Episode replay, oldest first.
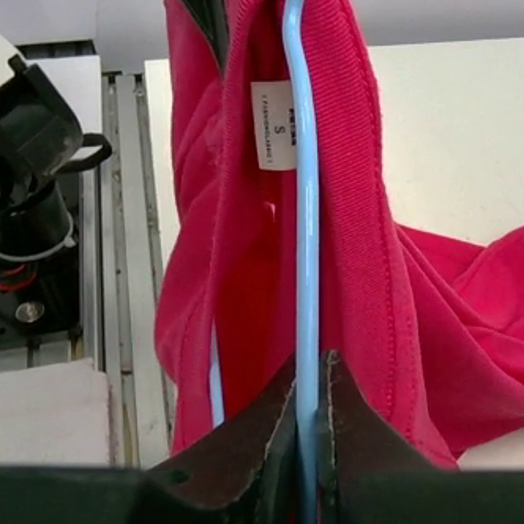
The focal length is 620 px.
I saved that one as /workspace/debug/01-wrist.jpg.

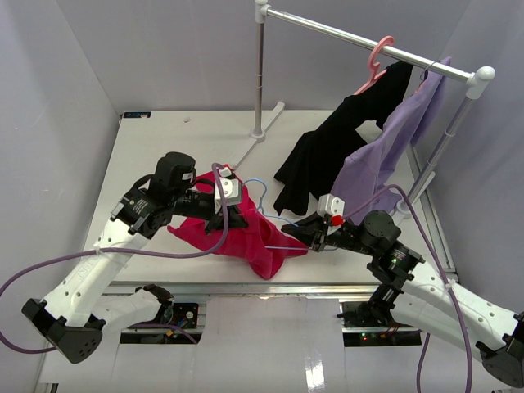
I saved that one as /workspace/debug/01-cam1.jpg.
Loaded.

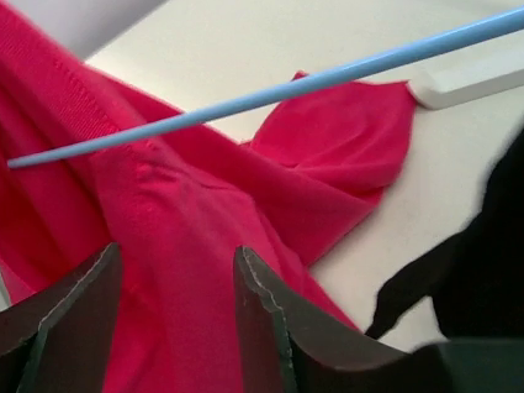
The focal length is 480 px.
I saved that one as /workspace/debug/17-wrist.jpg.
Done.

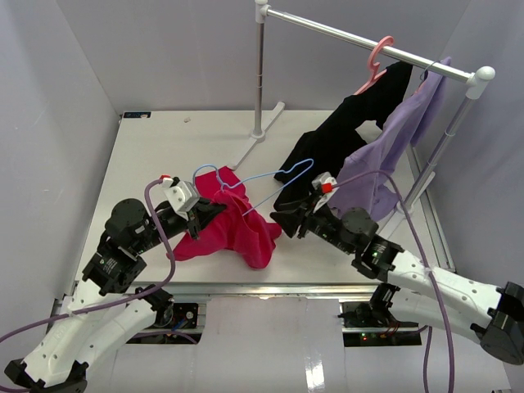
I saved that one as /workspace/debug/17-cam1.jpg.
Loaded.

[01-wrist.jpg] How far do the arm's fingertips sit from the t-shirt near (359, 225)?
35 mm
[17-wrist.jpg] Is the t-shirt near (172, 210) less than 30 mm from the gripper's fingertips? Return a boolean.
false
